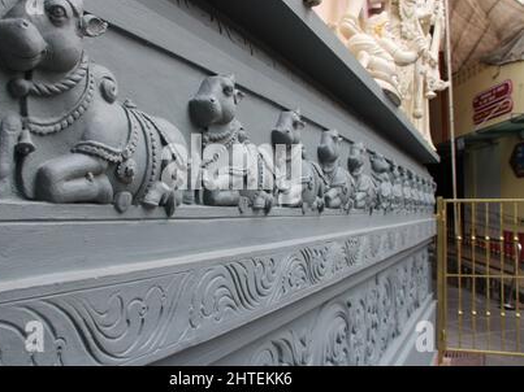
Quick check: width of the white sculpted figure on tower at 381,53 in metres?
0.47 m
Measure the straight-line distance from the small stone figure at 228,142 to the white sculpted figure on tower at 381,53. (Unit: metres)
2.08 m
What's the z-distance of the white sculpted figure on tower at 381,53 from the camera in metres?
3.73 m
